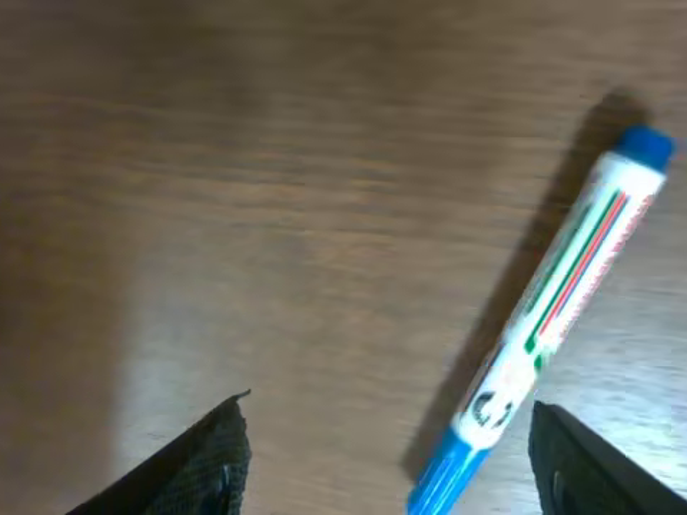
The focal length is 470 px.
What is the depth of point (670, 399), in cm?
14.5
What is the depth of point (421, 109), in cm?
13.6
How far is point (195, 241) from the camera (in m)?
0.160
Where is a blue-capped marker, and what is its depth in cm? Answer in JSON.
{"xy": [627, 176], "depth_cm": 11.7}
